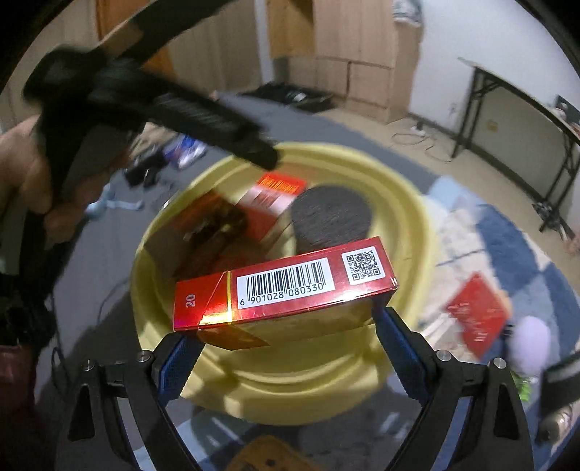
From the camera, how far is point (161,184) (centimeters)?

29.1cm

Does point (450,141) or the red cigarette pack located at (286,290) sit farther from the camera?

Point (450,141)

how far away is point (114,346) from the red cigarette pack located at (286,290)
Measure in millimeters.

215mm

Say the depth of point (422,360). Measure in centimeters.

6.4cm

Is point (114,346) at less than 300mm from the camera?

Yep

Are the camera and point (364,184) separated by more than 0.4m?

Nope

